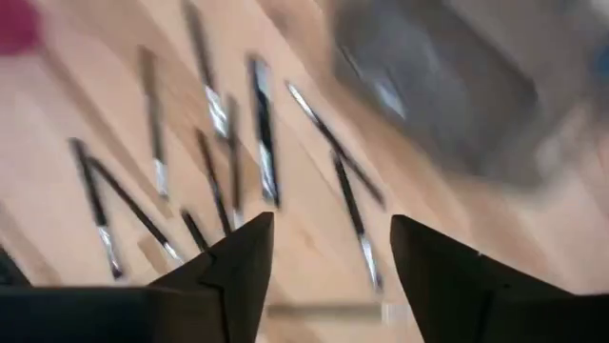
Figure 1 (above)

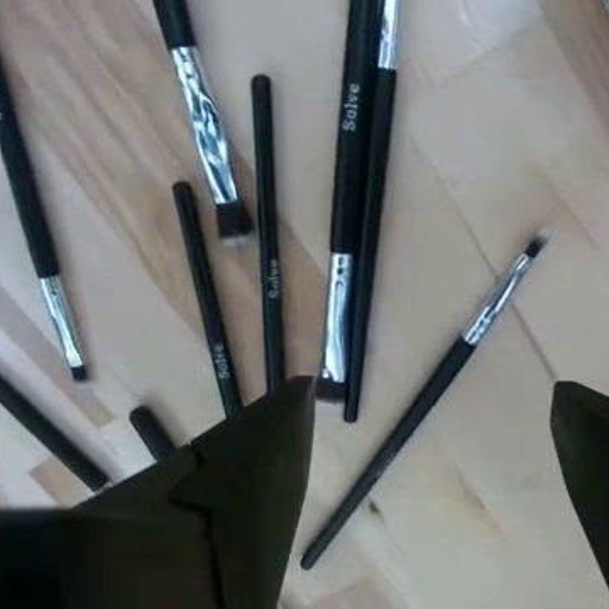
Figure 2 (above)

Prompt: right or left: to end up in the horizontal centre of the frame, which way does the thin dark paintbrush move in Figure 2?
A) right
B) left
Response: B) left

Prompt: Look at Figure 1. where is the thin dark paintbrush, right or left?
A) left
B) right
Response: A) left

